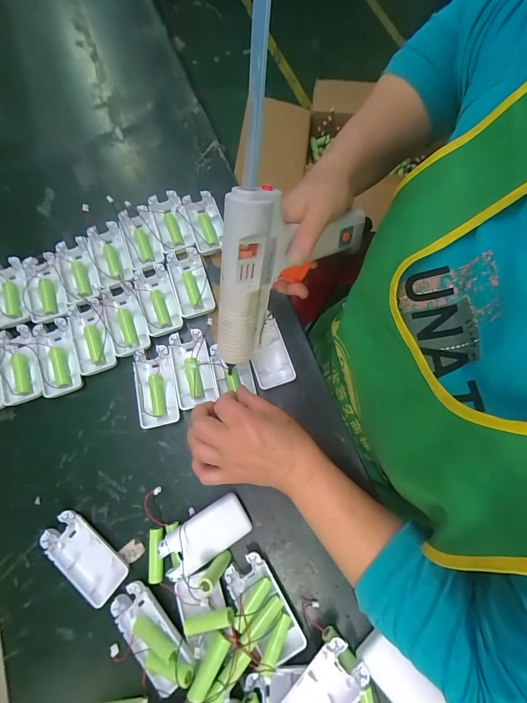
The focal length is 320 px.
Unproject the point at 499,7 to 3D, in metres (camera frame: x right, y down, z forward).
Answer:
(0.180, -0.262, 0.242)

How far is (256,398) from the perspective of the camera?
0.353 m

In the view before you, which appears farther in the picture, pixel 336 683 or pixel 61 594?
pixel 61 594

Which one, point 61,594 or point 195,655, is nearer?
point 195,655

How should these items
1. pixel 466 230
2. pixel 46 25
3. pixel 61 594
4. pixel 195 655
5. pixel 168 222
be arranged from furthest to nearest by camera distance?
pixel 46 25
pixel 168 222
pixel 61 594
pixel 195 655
pixel 466 230

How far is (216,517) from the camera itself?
33.5 centimetres

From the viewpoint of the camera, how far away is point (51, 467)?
36.6 cm

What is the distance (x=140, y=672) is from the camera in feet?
1.012

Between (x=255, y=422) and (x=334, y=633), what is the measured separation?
0.222 metres

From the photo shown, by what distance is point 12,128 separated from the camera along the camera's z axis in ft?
1.723

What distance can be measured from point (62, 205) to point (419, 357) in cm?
52.9

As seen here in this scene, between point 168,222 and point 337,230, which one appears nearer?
point 337,230

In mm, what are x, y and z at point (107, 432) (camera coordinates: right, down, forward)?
(-185, 96, 376)

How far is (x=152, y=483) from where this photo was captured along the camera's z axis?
36.1 centimetres

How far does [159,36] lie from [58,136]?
1.036ft

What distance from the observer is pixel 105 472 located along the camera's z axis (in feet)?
1.197

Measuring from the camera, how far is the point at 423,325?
9.40 inches

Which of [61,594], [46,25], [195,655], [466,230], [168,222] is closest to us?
[466,230]

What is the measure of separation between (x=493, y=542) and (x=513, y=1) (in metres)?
0.369

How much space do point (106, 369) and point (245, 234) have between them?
247 mm

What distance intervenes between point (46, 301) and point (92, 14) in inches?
24.96

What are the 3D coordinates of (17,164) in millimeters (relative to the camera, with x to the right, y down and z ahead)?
(-384, -291, 495)

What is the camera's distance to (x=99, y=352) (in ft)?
1.280
